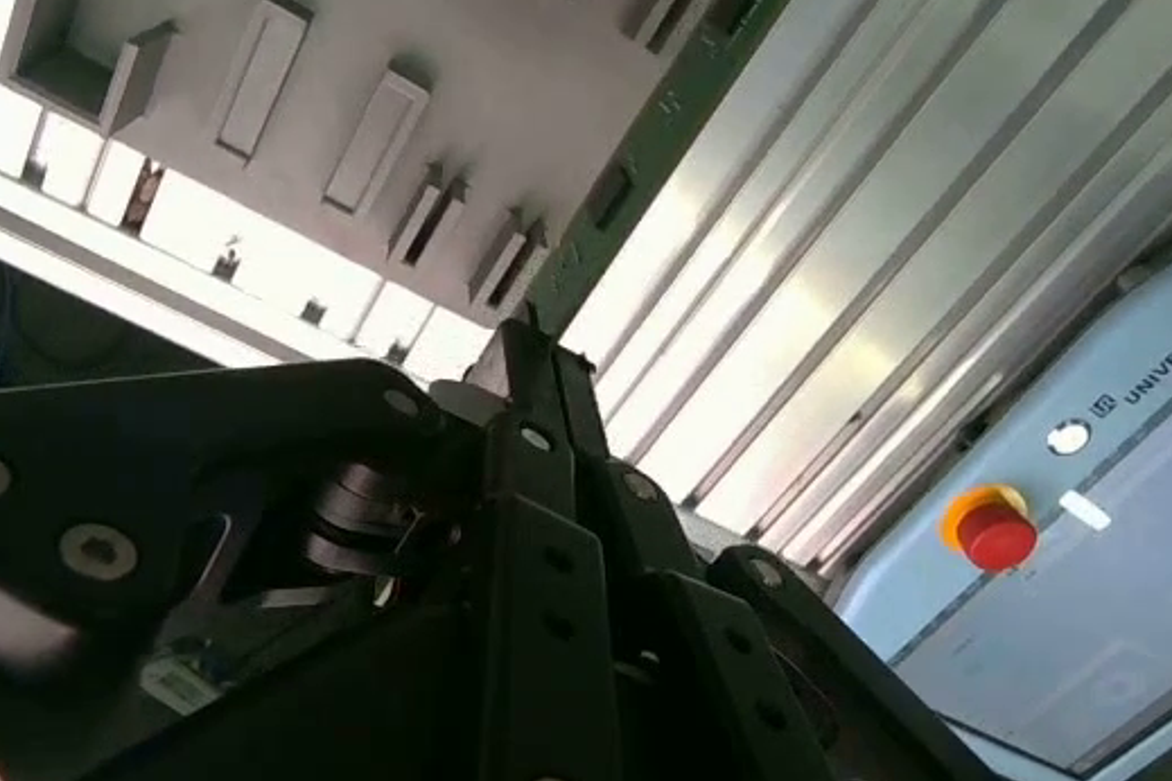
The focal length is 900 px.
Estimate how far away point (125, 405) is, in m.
0.091
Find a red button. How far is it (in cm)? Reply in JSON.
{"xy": [999, 538], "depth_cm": 37.8}
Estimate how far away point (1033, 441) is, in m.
0.376
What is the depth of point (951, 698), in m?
0.462
